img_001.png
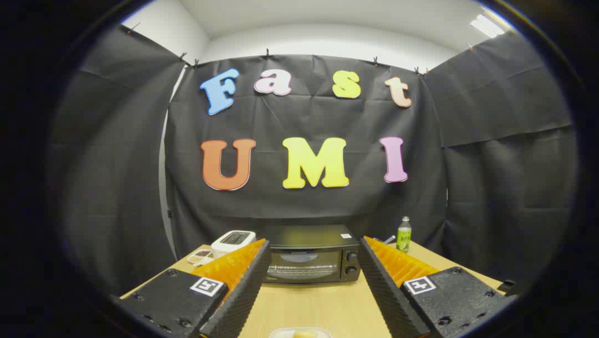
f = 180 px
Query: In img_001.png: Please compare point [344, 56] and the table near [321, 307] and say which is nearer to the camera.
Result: It's the table near [321, 307].
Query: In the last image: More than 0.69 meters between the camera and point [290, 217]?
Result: yes
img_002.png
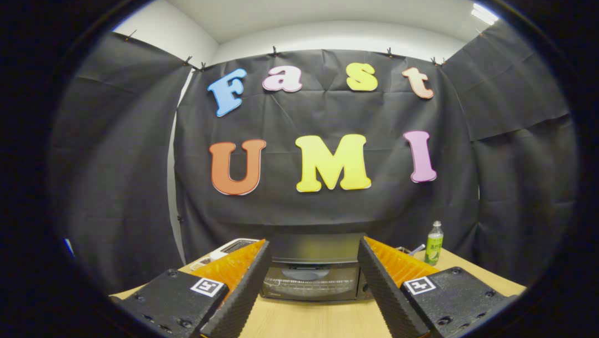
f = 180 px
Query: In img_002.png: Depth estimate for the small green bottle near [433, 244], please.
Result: 0.445 meters or so.
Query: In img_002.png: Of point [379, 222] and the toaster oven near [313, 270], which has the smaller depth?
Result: The toaster oven near [313, 270], I think.
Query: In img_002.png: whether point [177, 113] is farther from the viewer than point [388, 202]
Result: yes
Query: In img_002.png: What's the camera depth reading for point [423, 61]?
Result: Depth: 0.888 meters.
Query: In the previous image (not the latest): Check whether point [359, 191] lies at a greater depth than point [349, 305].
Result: yes
